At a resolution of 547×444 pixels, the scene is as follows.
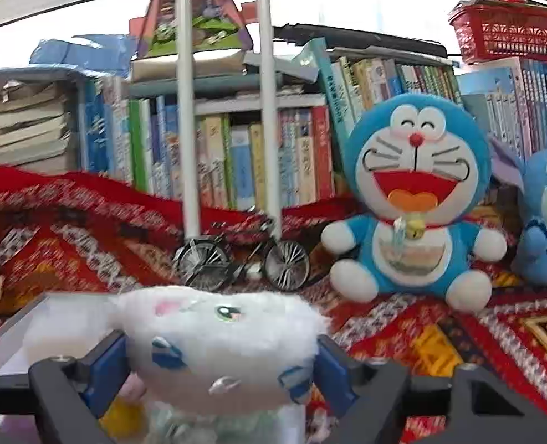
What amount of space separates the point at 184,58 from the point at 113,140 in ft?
0.489

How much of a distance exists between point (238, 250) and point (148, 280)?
0.450 feet

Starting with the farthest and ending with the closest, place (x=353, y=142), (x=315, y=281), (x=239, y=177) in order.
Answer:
(x=239, y=177)
(x=315, y=281)
(x=353, y=142)

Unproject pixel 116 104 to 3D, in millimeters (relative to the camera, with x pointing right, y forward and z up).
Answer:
(-210, 521, 163)

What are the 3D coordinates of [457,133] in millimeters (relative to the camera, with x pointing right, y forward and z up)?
(197, 401, 94)

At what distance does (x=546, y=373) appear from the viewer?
0.998 feet

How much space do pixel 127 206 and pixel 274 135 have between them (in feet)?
0.732

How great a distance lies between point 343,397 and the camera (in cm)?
10.2

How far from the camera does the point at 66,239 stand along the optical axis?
0.525 m

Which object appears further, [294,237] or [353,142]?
[294,237]

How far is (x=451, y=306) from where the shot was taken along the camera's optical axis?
0.441m

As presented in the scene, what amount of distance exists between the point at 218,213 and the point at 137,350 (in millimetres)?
451

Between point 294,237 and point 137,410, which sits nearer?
point 137,410

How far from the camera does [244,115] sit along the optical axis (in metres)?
0.573

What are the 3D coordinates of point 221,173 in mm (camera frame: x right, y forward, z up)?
(-72, 581, 69)

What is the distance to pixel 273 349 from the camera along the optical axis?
0.125m

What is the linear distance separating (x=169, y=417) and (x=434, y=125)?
37.0 centimetres

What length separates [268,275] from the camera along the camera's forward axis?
515mm

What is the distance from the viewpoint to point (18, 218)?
510 mm

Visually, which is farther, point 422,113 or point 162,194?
point 162,194

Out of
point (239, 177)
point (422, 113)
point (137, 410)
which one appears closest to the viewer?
point (137, 410)

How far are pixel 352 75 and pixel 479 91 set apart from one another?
8.51 inches

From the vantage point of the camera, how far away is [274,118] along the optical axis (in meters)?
0.529
